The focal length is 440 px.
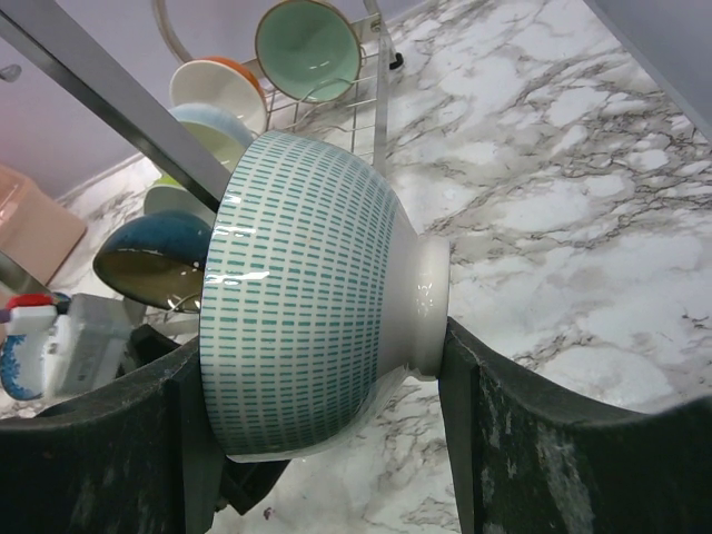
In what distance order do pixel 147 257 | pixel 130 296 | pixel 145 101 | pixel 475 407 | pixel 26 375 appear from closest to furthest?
pixel 475 407 < pixel 145 101 < pixel 147 257 < pixel 130 296 < pixel 26 375

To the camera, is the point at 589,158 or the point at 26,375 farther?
the point at 26,375

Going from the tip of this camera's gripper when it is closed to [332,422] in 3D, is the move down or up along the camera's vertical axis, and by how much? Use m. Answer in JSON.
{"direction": "down", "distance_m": 0.020}

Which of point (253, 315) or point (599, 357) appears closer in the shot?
point (253, 315)

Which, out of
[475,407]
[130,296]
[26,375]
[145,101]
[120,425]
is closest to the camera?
[120,425]

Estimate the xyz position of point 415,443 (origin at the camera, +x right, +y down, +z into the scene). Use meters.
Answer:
(0.045, 0.140, 0.351)

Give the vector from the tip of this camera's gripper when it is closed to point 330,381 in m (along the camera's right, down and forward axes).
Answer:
(-0.001, 0.008, -0.040)

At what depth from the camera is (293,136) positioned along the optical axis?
0.427 feet

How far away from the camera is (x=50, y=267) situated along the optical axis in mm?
655

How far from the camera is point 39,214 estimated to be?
0.61 meters

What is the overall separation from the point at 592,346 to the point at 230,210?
12.44 inches

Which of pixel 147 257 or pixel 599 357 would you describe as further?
pixel 147 257

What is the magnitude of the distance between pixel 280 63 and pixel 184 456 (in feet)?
1.57

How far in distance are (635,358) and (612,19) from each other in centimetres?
37.2

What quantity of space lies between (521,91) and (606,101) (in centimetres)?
8.6

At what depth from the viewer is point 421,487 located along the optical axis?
0.34 metres

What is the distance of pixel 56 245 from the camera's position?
2.131 feet

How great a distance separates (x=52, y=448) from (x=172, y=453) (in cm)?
3.6

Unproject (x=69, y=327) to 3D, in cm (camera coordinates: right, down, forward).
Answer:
(-13.8, 2.7, 20.5)

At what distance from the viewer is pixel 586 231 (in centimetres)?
37.1

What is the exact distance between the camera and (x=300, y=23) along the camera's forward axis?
464 mm

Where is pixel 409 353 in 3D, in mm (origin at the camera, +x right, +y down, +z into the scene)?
(15, 24, 127)

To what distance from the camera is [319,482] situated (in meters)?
0.37

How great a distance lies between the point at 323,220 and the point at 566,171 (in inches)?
14.40

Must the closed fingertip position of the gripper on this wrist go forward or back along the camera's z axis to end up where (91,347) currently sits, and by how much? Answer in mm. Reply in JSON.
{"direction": "forward", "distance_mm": 64}

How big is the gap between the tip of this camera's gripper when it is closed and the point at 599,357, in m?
0.26

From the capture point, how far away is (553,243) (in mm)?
379
